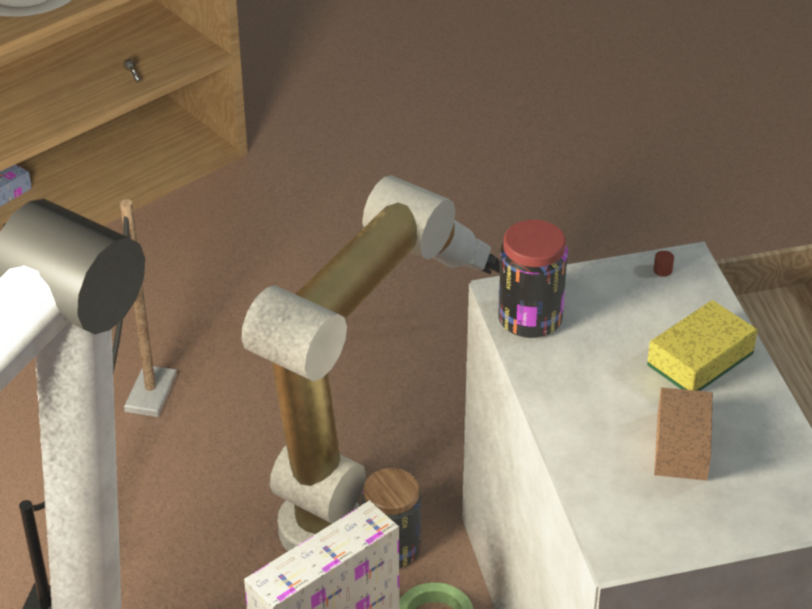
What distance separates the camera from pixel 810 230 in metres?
3.092

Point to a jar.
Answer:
[532, 278]

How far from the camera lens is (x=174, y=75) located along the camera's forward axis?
10.009ft

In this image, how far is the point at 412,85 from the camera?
3.405m

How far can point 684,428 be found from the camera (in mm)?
2070

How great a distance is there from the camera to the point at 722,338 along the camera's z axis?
2184 millimetres

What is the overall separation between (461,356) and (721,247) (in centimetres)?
51.0

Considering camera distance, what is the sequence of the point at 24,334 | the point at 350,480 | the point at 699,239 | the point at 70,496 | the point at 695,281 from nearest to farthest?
the point at 24,334 < the point at 70,496 < the point at 695,281 < the point at 350,480 < the point at 699,239

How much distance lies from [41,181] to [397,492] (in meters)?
1.029

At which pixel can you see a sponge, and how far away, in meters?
(702, 347), 2.172 meters

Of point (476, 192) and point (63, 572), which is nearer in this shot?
point (63, 572)

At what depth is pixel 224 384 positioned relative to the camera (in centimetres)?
281.9

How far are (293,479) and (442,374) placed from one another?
0.422 m

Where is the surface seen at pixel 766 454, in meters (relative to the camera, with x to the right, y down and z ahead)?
(0.411, 0.171, 2.098)

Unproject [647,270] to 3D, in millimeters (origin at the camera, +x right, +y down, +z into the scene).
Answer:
(307, -44, 2337)

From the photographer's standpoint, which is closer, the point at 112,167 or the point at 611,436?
the point at 611,436

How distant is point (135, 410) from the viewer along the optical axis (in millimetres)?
2767

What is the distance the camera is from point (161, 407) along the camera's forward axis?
2774 mm

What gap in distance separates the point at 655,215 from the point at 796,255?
0.727 m
